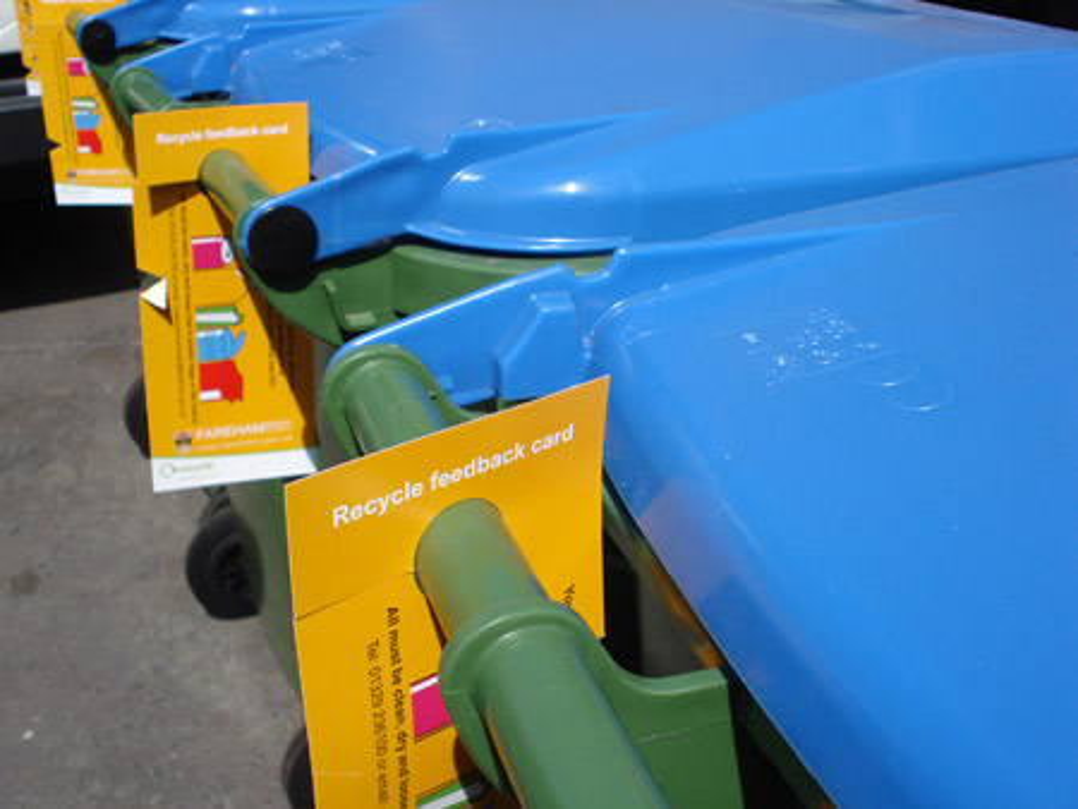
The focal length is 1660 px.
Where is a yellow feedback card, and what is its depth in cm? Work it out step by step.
Position in the image: (216, 309)
Endpoints: (202, 113), (231, 482)
Span in pixels = sqrt((231 - 202)^2 + (482 - 113)^2) = 370 px
True span: about 22.0 cm
Depth = focal length * true span / span in pixels = 1660 * 22.0 / 370 = 98.7 cm
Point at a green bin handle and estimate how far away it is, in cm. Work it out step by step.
Position in the image: (271, 226)
Endpoints: (209, 154), (305, 271)
Span in pixels = sqrt((305 - 209)^2 + (271 - 154)^2) = 151 px
True span: about 7.8 cm
Depth = focal length * true span / span in pixels = 1660 * 7.8 / 151 = 85.7 cm
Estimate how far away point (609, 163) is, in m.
0.839
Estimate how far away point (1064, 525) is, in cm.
64.0
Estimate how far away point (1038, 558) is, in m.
0.632
